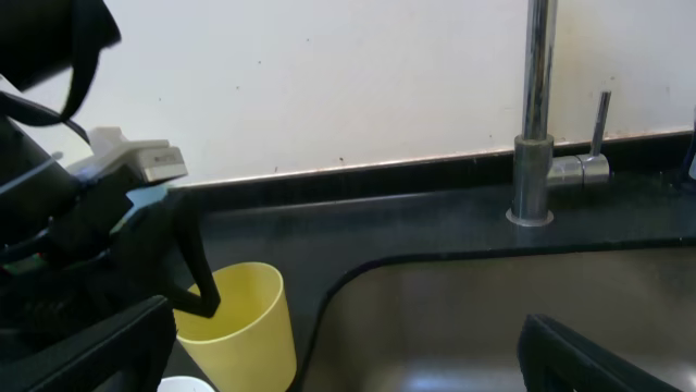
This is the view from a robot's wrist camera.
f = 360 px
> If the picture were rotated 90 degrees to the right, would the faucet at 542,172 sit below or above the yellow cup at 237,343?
Below.
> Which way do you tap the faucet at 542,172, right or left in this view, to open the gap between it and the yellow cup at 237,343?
Right.
